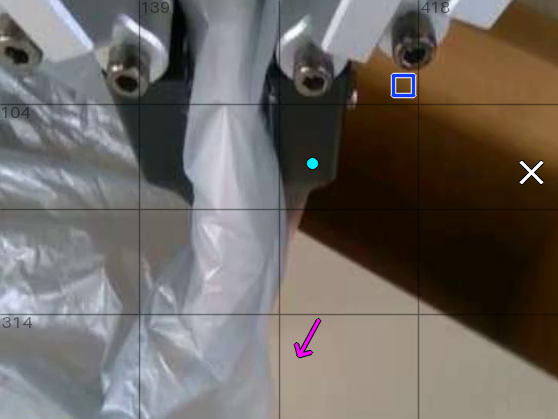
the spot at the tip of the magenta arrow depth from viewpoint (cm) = 28.4
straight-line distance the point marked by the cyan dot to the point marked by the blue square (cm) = 38.8
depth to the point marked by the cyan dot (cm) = 12.0
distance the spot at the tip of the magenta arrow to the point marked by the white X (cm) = 29.5
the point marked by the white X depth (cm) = 45.7
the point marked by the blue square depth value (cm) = 48.2
